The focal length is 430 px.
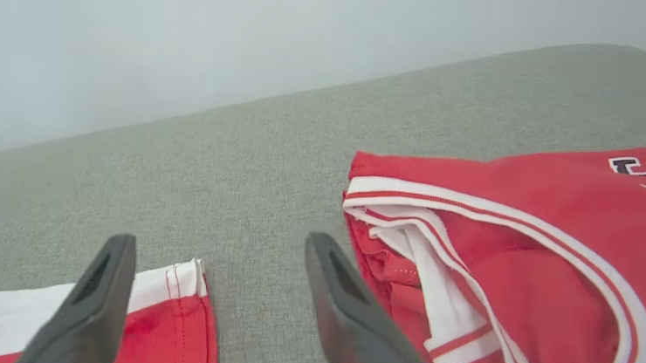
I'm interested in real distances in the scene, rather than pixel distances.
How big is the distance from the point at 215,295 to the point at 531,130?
252 millimetres

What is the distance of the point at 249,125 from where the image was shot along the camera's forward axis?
0.388 m

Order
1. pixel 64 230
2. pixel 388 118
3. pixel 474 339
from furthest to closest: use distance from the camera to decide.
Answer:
pixel 388 118 > pixel 64 230 > pixel 474 339

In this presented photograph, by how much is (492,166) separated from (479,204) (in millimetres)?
37

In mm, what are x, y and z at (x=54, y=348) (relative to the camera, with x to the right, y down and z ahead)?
(-45, 28, 63)

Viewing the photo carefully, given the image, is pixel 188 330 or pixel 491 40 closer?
pixel 188 330

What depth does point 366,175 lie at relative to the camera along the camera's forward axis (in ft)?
0.806

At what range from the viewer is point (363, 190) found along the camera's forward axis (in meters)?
0.244

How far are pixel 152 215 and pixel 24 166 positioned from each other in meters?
0.193

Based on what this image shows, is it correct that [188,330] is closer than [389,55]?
Yes

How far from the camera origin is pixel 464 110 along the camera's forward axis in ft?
1.204

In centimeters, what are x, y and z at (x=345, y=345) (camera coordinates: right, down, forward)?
(0.4, 3.0, 7.9)

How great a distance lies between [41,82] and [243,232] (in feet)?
1.511

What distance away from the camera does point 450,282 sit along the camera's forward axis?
0.687 ft

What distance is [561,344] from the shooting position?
0.175 meters

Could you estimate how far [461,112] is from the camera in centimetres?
36.5

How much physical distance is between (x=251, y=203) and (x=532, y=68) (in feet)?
0.953

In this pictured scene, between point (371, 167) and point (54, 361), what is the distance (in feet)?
0.658

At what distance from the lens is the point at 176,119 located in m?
0.420

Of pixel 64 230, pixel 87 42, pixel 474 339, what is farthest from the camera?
pixel 87 42

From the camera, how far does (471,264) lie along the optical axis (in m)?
0.217

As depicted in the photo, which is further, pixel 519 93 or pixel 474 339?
pixel 519 93

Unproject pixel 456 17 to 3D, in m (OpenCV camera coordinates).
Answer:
(0.154, -0.195, 0.556)
